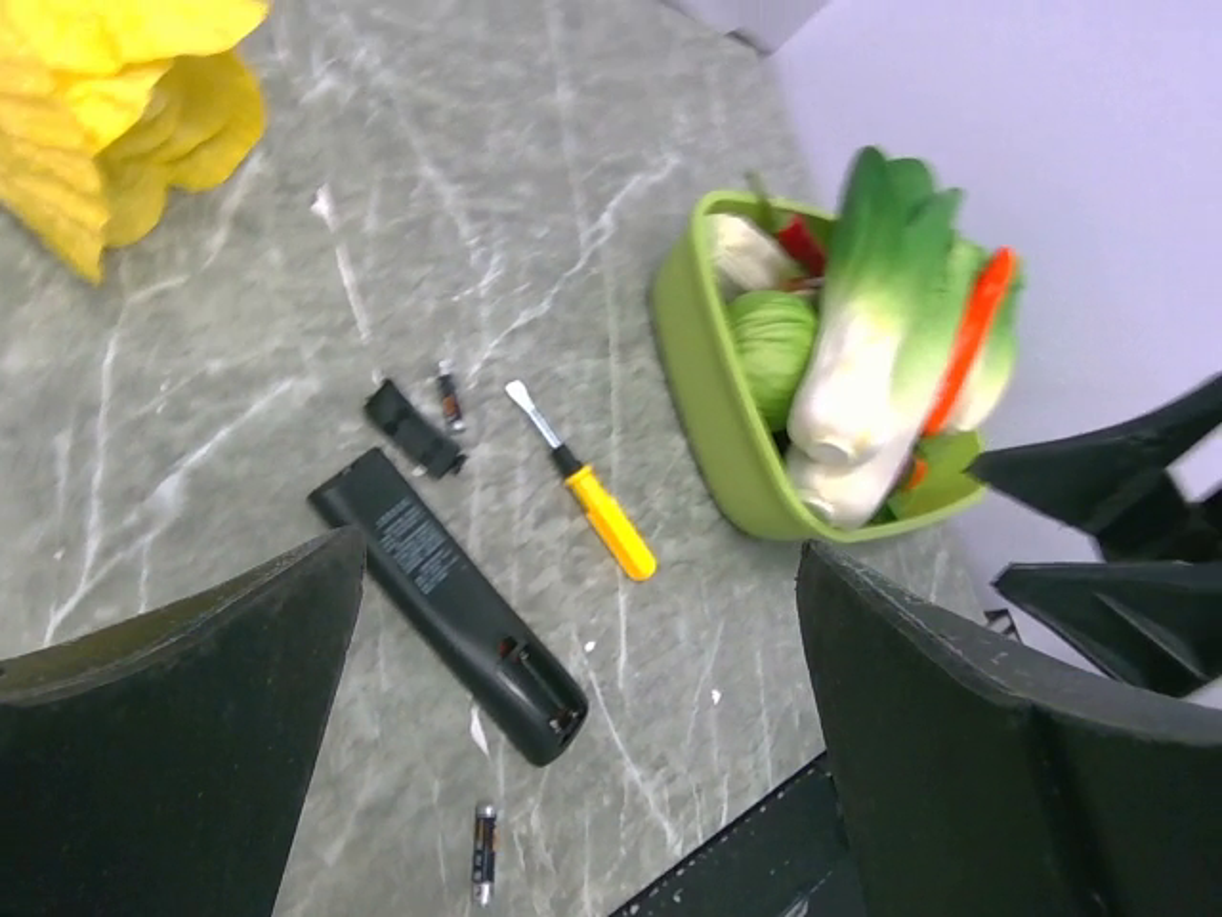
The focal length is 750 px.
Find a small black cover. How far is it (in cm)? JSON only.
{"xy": [415, 426], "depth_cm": 40.8}
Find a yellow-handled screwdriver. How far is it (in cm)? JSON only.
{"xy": [596, 505], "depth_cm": 46.2}
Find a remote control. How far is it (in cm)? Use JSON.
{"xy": [449, 602], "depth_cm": 37.4}
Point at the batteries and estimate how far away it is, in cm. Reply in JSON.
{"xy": [449, 400], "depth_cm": 42.9}
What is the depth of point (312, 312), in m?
0.397
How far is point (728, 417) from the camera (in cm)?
50.4
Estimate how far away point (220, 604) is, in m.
0.101
